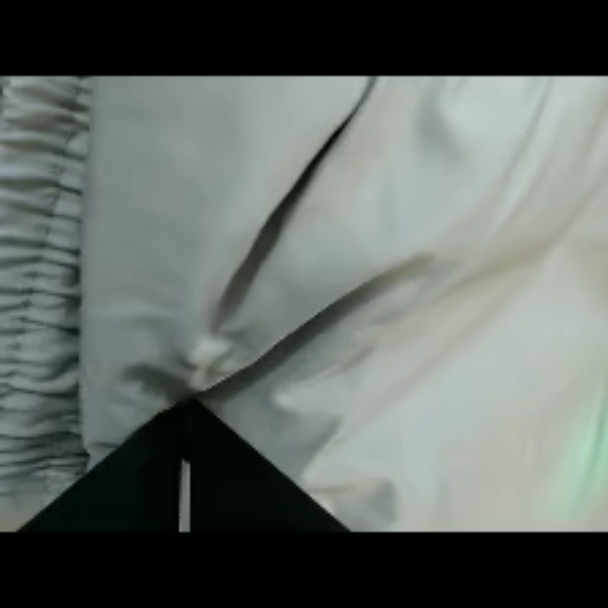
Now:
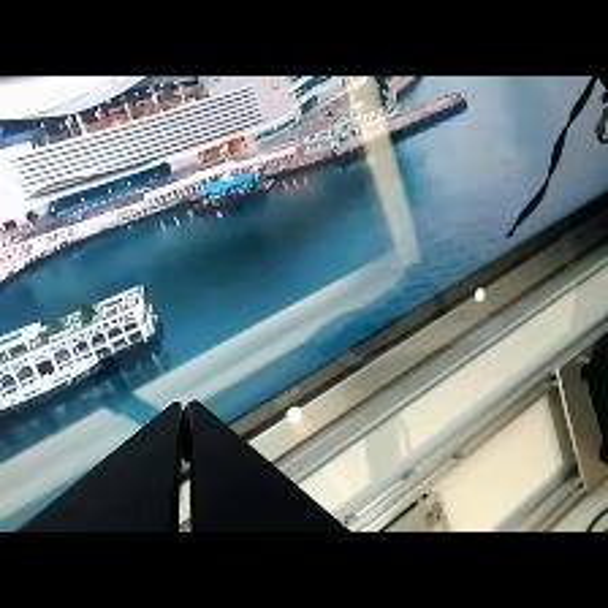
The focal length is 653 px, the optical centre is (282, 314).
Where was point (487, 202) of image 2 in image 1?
out of view
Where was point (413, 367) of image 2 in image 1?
out of view
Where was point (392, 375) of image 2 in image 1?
out of view
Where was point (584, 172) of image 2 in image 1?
out of view
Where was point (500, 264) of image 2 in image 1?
out of view
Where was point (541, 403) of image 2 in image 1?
out of view
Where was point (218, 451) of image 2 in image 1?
on the gripper
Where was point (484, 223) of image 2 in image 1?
out of view
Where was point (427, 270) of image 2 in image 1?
out of view
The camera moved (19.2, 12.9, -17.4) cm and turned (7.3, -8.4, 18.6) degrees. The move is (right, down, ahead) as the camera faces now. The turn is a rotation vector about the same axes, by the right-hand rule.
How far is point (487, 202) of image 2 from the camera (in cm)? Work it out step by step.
Match in image 1: out of view, so can't triangulate
Estimated depth ≈ 55.4 cm
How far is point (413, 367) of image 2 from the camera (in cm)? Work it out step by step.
Match in image 1: out of view, so can't triangulate
Estimated depth ≈ 53.6 cm
